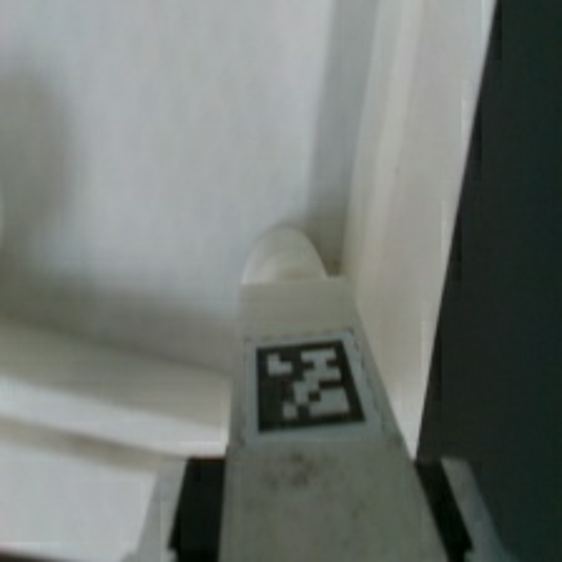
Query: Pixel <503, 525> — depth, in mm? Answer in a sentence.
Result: The range from the camera to pixel <503, 525> is 171mm.
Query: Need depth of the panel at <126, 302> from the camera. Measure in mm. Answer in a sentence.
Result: From the viewpoint of this photo, the panel at <126, 302> is 142mm away.
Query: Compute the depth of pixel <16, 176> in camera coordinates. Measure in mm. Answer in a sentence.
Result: Pixel <16, 176> sits 134mm from the camera.
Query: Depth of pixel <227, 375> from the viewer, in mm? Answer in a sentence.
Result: From the lens, pixel <227, 375> is about 148mm away.
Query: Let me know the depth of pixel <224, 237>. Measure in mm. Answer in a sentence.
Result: The camera is separated from pixel <224, 237> by 142mm.
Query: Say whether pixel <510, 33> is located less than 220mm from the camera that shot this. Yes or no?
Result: Yes.
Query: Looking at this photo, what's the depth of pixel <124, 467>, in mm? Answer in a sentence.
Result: In camera coordinates, pixel <124, 467> has a depth of 124mm.
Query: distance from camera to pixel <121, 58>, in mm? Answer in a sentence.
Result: Pixel <121, 58> lies at roughly 131mm from the camera.
